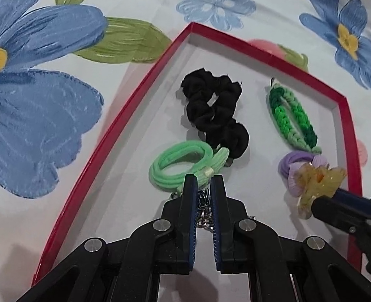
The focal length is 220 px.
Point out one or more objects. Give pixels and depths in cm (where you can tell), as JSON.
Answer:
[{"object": "red-rimmed tray", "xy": [144, 84], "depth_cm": 16.4}, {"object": "purple hair tie", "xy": [294, 168]}, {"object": "light green hair tie", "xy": [177, 166]}, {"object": "black scrunchie", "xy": [213, 108], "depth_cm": 17.6}, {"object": "green braided band", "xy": [292, 119]}]

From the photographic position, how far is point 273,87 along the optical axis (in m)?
0.21

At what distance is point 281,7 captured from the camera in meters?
0.28

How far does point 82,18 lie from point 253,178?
22.5 cm

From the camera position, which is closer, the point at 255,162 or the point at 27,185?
the point at 27,185

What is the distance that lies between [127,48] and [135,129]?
0.09m

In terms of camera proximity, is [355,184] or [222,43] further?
[222,43]

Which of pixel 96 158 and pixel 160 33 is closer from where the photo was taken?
pixel 96 158

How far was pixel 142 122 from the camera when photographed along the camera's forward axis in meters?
0.17

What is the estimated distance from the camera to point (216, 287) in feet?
0.42

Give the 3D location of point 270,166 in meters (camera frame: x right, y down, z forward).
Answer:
(0.072, 0.015, 0.181)

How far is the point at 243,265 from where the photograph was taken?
7.1 centimetres

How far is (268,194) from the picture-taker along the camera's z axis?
0.555 ft

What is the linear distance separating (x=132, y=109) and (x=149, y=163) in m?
0.04

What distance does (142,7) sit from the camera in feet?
0.72

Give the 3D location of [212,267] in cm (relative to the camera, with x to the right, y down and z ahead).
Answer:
(1.7, 7.8, 13.4)

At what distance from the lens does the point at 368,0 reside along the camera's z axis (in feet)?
0.96

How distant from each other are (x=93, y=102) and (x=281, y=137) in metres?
0.17
